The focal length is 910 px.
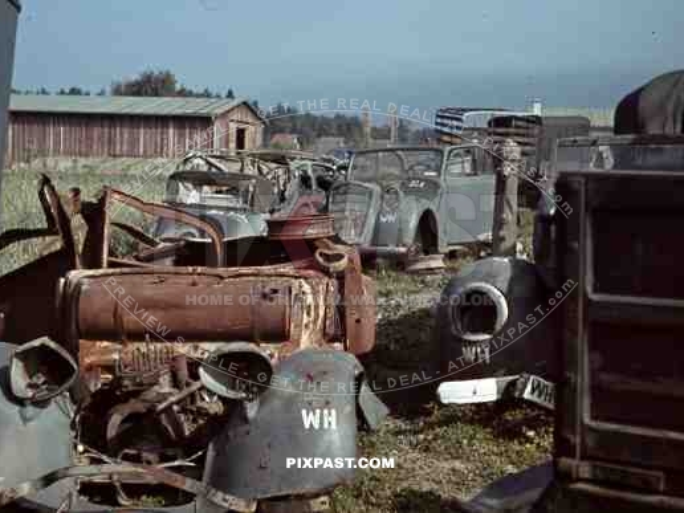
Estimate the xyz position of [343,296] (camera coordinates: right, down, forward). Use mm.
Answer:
(10, 212, 4844)

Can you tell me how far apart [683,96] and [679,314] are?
3500 millimetres

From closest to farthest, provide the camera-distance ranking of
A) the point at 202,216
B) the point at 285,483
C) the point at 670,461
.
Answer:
the point at 670,461
the point at 285,483
the point at 202,216

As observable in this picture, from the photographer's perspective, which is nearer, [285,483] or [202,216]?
[285,483]

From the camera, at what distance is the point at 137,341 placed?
438 cm

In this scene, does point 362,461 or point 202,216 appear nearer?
point 362,461

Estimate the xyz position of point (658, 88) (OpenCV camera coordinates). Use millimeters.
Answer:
(2022, -1077, 5839)

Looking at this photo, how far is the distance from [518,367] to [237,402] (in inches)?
70.3

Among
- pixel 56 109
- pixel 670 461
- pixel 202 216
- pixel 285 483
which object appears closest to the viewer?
pixel 670 461

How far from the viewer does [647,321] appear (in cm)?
286

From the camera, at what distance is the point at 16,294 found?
201 inches

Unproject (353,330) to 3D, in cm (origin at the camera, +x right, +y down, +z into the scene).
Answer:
(6, 40, 490)

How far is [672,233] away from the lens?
2.83m

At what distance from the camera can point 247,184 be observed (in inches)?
398

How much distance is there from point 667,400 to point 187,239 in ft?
11.3

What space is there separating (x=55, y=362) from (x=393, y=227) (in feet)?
23.5

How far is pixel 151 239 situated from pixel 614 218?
335cm

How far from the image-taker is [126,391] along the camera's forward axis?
408 centimetres

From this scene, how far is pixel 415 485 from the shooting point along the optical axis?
4236mm

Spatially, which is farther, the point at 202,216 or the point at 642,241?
the point at 202,216

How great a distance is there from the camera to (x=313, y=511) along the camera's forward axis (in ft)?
11.5

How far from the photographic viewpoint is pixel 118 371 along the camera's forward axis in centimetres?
420

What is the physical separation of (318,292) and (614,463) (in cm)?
199
